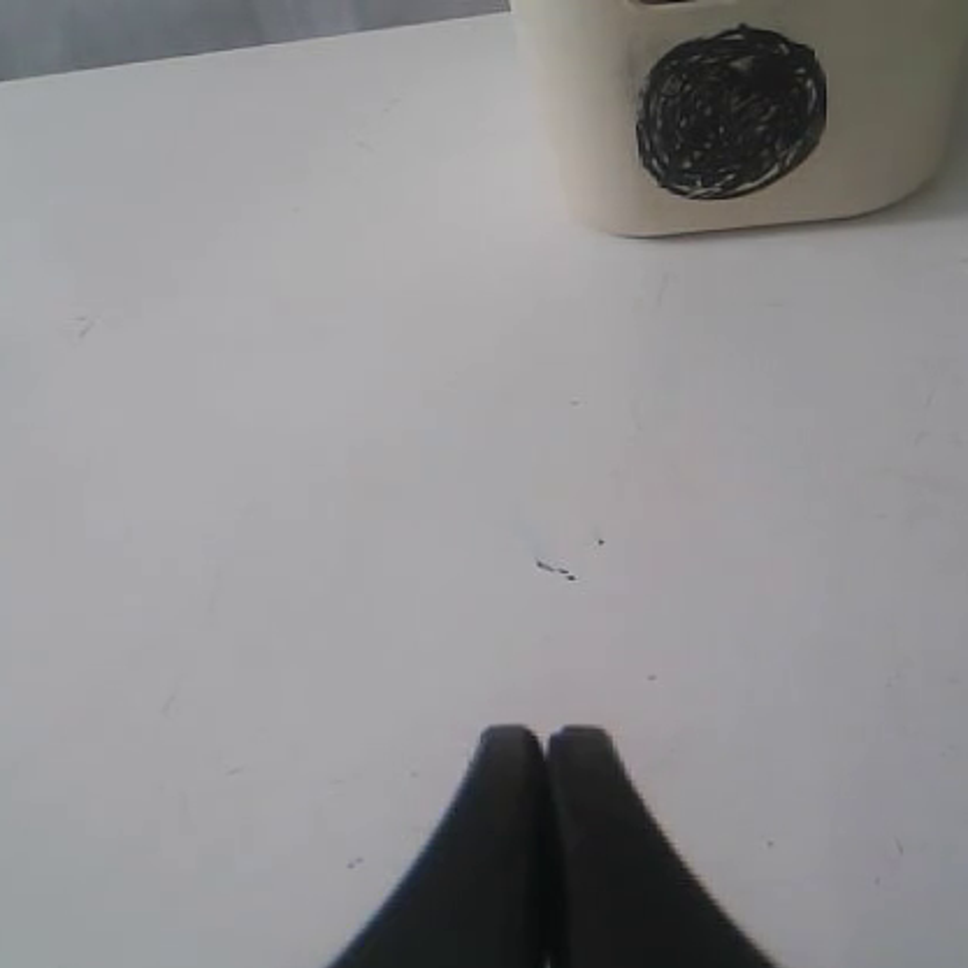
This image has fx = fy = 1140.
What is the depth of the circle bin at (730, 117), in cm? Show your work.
True size: about 12.9 cm
Edge pixels: (544, 118), (948, 118)
Apparent size = 948 - 544 = 404 px
Distance from the camera = focal length * true size / apparent size = 1140 * 12.9 / 404 = 36.4 cm
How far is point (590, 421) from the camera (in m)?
0.34
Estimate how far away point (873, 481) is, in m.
0.30
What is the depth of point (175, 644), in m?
0.30
